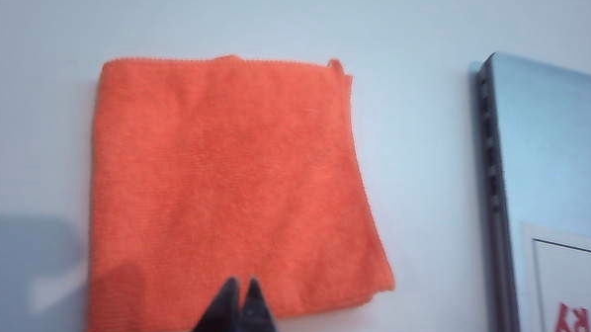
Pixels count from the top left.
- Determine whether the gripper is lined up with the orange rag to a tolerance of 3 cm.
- no
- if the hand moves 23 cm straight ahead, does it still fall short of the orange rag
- no
